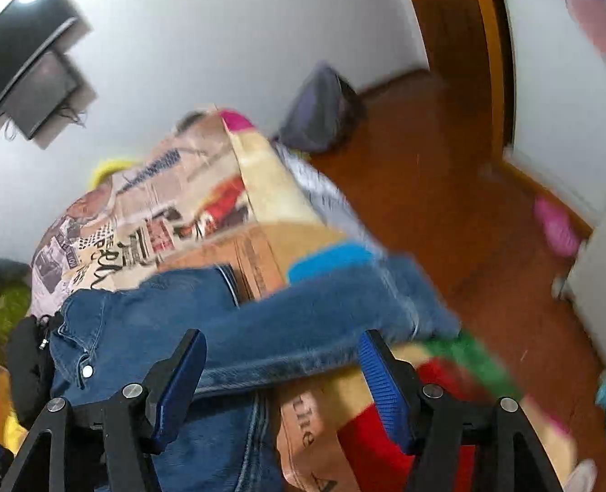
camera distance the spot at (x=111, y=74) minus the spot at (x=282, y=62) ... -373mm
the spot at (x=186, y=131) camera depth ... 628mm
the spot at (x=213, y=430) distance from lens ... 142mm
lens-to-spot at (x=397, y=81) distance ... 1626mm
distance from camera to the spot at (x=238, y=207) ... 484mm
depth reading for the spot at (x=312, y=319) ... 189mm
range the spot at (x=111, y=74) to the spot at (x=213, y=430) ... 1456mm
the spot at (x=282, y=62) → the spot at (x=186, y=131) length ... 964mm
